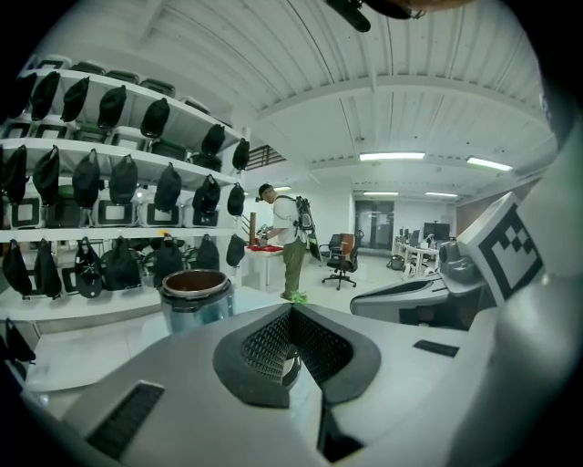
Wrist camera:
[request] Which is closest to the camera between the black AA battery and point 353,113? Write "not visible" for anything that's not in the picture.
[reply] not visible
